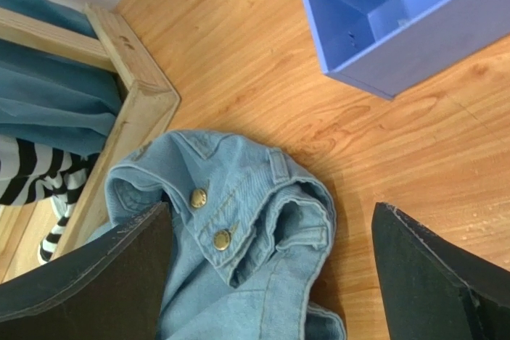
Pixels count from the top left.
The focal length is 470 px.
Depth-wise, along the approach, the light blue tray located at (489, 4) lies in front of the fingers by 134 millimetres.
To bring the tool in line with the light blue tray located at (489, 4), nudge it right.
